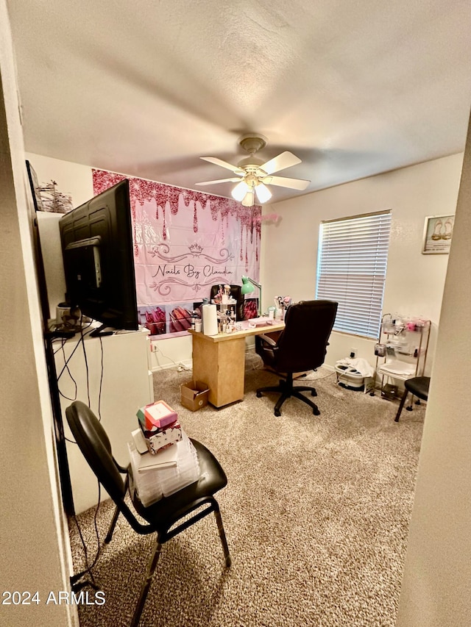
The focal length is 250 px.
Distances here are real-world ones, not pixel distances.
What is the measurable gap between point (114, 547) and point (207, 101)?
2664 mm

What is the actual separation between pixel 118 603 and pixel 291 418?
1688mm

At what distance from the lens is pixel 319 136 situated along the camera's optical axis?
6.75 ft

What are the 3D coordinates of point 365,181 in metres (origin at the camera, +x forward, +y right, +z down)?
(2.98, 1.58, -1.61)

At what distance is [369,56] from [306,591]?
8.59 ft

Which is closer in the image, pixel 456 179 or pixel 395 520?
pixel 395 520

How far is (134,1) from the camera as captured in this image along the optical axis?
3.43 feet

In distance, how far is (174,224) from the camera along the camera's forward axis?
3.33 meters

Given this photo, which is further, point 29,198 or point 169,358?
point 169,358

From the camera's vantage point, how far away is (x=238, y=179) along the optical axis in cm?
234

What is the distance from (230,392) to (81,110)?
8.51 feet

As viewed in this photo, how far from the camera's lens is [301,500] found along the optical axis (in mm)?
1516

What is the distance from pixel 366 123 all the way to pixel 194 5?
142 cm

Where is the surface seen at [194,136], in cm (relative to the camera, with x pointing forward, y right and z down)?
(206, -34, -148)

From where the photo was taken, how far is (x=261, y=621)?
0.99 meters

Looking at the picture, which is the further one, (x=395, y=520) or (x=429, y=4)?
(x=395, y=520)

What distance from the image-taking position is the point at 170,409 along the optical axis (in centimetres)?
109

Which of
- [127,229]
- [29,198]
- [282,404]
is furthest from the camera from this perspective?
[282,404]

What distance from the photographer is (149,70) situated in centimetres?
140

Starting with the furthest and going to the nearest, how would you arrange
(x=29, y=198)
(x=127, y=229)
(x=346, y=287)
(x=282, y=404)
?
(x=346, y=287)
(x=282, y=404)
(x=29, y=198)
(x=127, y=229)

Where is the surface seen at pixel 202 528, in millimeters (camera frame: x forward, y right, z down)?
(1349, -184, 1178)

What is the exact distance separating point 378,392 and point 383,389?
0.34 ft

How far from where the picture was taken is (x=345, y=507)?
4.84 feet
